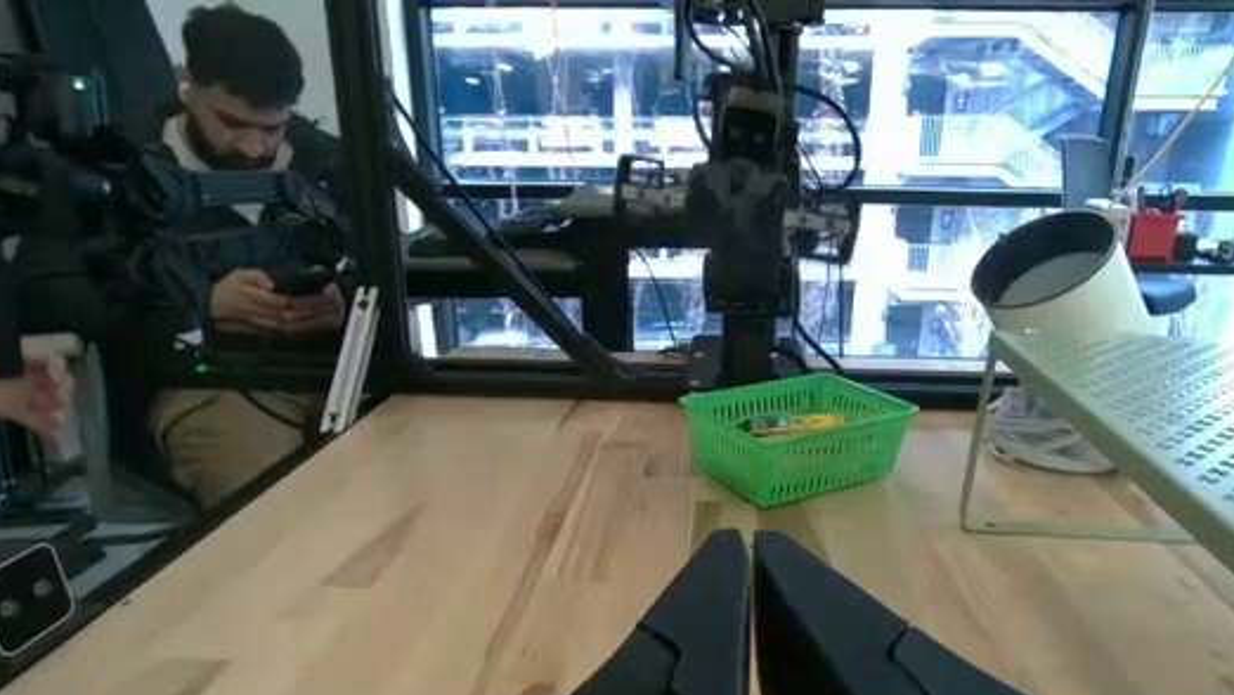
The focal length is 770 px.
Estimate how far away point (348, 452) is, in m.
0.638
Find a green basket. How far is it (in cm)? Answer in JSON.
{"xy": [776, 471], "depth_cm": 53.3}
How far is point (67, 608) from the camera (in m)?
0.389
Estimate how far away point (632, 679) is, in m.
0.063
